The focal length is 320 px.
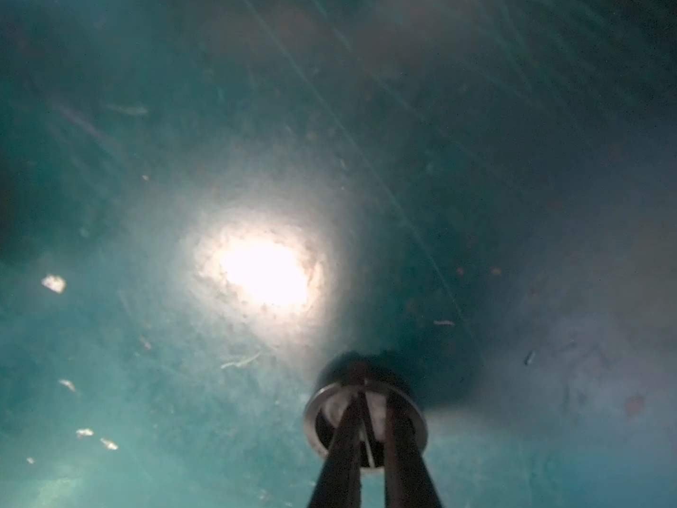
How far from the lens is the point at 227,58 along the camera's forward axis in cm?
7.1

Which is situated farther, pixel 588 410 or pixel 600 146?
pixel 588 410

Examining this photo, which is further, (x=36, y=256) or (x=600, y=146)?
(x=36, y=256)

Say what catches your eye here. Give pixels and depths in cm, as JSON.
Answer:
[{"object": "black plug", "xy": [415, 417], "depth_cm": 8.9}]

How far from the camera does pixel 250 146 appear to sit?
7.6 cm

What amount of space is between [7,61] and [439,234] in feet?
0.36

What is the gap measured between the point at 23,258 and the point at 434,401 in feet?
0.42

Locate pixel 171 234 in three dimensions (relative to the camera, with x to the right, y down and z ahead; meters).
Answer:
(-0.044, -0.005, 0.089)

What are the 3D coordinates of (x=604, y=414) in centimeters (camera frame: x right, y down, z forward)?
(7.4, 4.2, 8.4)

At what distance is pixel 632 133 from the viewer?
6.0 centimetres

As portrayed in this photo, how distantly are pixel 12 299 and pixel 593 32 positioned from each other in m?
0.17

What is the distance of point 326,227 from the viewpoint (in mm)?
80

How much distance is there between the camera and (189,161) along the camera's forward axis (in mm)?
81

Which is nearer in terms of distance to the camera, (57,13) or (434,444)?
(57,13)

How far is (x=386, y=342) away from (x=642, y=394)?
69 mm

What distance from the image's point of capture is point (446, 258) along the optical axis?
0.08m

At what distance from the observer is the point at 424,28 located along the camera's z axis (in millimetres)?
61

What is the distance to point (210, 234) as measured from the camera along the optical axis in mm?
87
